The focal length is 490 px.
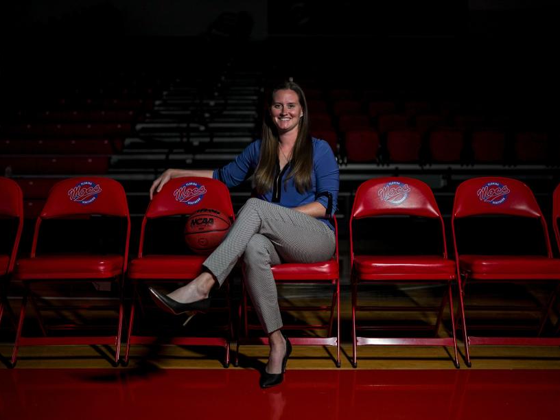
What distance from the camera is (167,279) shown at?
2.32m

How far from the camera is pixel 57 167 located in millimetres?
5488

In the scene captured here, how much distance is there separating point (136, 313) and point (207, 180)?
0.93m

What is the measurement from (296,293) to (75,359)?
1.57 m

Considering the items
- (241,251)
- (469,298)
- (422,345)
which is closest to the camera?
(241,251)

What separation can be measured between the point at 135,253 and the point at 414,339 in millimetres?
2717

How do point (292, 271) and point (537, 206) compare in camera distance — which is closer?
point (292, 271)

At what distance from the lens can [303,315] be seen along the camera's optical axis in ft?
9.68

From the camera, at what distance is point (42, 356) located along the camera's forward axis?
2.33 meters

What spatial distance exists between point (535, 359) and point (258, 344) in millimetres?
1315

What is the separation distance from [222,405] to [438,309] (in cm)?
134

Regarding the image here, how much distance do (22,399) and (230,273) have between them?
944 millimetres

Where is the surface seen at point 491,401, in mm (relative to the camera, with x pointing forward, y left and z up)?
(1863, -804, -728)

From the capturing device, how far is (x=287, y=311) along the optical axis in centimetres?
303

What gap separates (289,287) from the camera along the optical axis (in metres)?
3.55

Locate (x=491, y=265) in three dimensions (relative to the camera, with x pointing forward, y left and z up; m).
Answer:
(2.27, -0.97, -0.26)

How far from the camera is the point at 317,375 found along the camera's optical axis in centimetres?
212

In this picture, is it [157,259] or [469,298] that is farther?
[469,298]

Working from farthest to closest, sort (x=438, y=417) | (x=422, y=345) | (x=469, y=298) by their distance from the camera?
1. (x=469, y=298)
2. (x=422, y=345)
3. (x=438, y=417)

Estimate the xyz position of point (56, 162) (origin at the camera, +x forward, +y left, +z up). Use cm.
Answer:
(549, 253, 53)

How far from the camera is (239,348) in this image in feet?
8.00

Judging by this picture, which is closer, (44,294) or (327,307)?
(327,307)

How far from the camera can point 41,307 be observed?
2.82 m
